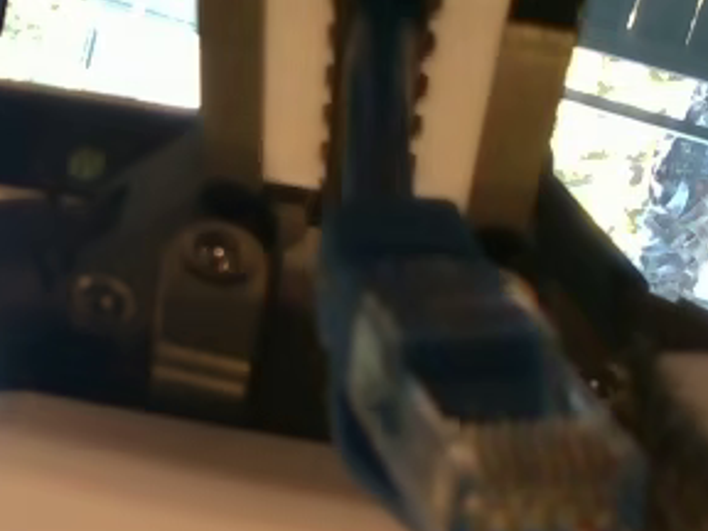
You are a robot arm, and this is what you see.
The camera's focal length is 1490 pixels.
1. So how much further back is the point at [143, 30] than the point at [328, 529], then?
286 centimetres
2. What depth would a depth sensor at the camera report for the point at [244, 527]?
14 centimetres
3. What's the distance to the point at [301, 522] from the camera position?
14 centimetres
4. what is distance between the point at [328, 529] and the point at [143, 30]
293 centimetres
